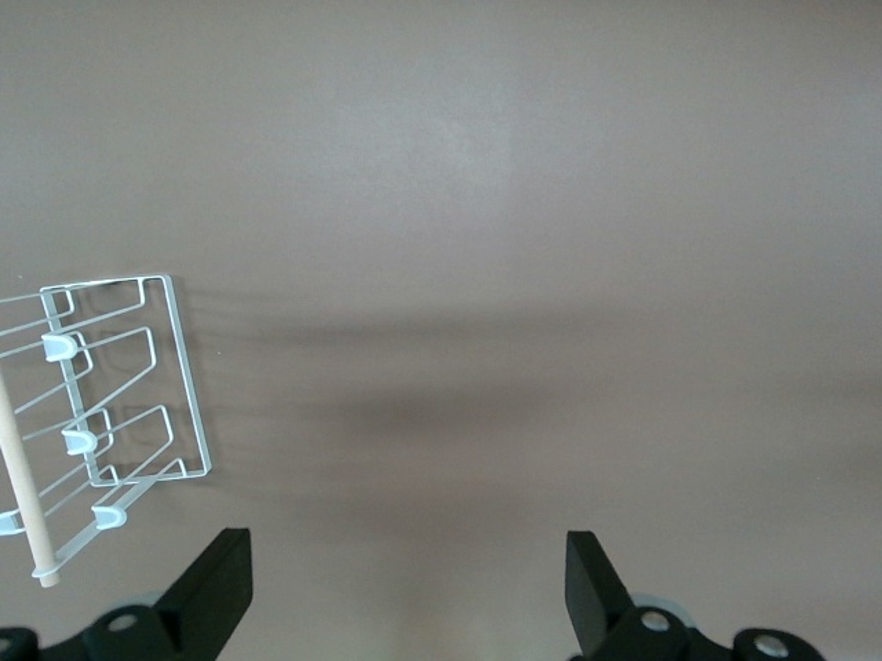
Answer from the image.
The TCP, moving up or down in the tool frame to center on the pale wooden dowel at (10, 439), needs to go 4 centimetres down.
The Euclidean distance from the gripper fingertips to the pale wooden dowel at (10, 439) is 41 centimetres.
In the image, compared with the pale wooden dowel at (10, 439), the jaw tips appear lower.
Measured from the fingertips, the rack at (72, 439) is 40 centimetres away.
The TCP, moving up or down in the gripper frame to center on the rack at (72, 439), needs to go 5 centimetres down.
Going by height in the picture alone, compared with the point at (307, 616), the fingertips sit higher.
